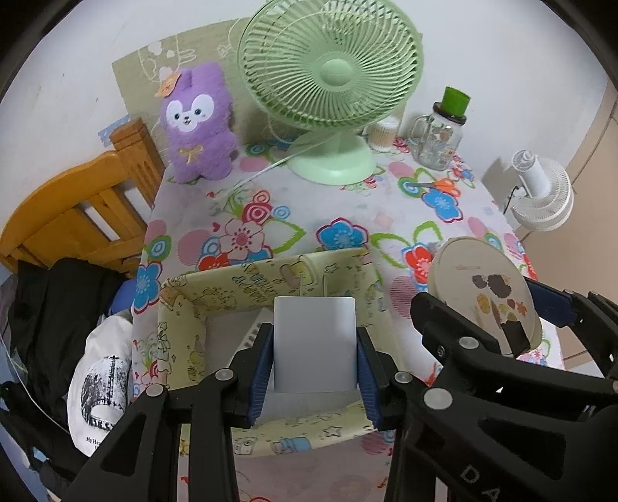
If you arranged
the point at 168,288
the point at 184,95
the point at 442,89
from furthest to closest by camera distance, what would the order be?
the point at 442,89, the point at 184,95, the point at 168,288

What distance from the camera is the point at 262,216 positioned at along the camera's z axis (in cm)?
35.0

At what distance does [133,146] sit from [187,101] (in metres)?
0.15

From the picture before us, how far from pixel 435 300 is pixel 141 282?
37.1cm

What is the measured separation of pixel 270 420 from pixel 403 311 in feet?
0.68

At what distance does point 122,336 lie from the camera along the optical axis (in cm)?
40.0

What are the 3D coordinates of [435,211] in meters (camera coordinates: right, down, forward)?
(0.222, -0.104, 0.373)

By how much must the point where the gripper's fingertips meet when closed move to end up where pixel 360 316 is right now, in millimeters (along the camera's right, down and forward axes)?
(47, 10, 91)

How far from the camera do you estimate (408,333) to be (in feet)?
0.90

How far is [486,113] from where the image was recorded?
0.43 meters

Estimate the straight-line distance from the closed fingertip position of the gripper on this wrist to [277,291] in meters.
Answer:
0.11

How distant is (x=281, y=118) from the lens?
0.865 ft

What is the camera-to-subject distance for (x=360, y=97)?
0.712ft

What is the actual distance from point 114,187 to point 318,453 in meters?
0.65

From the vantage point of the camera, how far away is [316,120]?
25.8cm

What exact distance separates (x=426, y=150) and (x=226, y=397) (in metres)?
0.52

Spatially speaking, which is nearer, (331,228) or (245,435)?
(245,435)

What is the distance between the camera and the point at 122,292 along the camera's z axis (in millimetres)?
576

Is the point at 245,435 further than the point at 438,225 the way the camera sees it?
No

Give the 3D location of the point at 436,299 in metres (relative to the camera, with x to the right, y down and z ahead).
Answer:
(0.055, 0.013, 0.094)

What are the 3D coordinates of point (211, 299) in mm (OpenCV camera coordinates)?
(-103, 30, 228)

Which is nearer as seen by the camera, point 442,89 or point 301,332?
point 301,332

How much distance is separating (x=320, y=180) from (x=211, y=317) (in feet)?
0.92

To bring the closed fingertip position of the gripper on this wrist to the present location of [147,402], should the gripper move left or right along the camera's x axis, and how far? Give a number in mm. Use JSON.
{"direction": "left", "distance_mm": 52}

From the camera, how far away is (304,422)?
0.576ft

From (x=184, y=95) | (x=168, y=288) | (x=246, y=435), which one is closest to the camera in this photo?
(x=246, y=435)

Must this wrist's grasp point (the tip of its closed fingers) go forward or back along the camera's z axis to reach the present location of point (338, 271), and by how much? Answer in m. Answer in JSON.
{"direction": "forward", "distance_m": 0.098}
